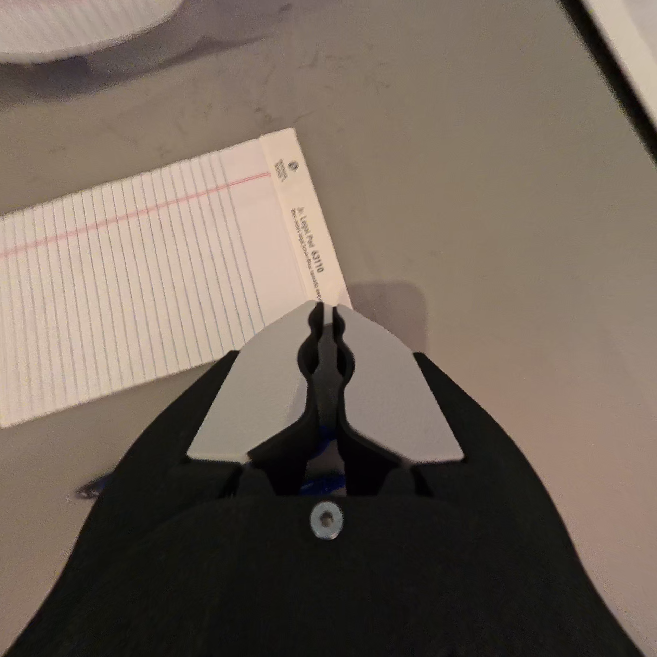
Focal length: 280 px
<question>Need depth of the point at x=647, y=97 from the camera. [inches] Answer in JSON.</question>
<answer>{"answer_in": 6.5}</answer>
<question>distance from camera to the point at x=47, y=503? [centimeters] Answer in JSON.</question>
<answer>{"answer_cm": 14.6}</answer>
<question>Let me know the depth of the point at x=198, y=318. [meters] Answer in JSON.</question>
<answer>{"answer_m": 0.158}</answer>
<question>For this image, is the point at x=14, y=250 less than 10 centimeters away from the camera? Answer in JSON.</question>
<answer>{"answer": false}</answer>
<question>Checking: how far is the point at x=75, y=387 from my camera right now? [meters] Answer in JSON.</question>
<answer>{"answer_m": 0.154}</answer>
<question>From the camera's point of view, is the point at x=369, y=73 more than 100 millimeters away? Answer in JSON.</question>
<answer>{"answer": true}</answer>
